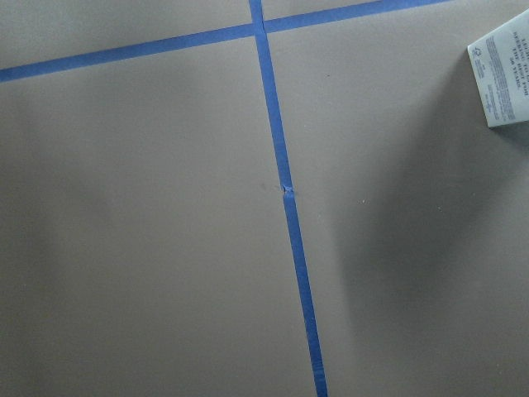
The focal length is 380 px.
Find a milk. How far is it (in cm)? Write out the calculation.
Pixel: (504, 78)
Opposite edges: (498, 27), (498, 126)
Apparent size = 126 - 27 = 99 px
Actual size ≈ 7.6 cm
Distance = focal length · actual size / apparent size = 380 · 7.6 / 99 = 29.2 cm
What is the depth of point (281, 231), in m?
0.33
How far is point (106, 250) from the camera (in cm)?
33.1
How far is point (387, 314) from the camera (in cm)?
34.0
